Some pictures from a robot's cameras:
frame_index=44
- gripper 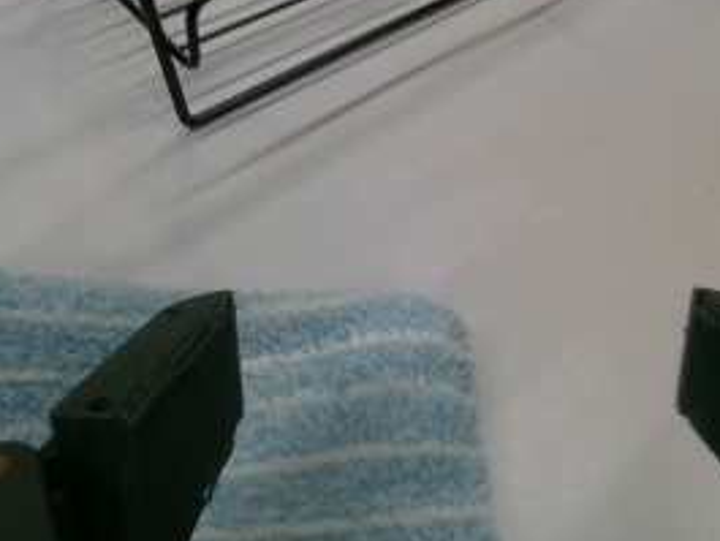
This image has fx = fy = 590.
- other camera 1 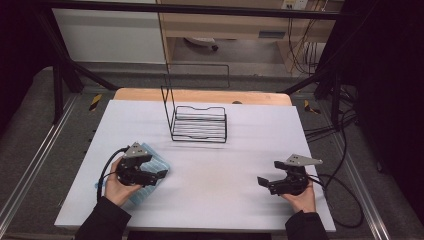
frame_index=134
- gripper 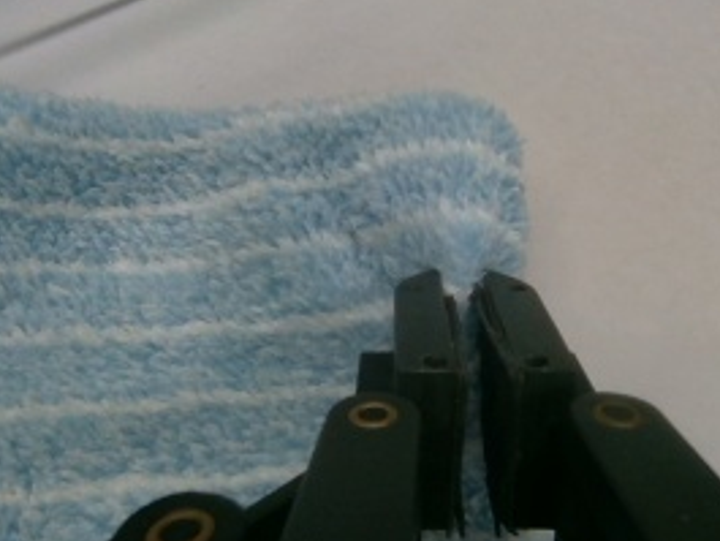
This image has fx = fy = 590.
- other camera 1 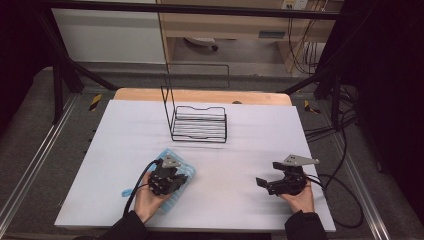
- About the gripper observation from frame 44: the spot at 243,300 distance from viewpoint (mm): 155
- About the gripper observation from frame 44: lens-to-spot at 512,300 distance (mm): 188
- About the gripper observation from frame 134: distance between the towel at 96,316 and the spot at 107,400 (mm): 19
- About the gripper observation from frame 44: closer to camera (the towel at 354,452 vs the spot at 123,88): towel at 354,452
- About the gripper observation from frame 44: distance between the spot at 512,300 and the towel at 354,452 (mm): 79
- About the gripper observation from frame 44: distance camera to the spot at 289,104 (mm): 232
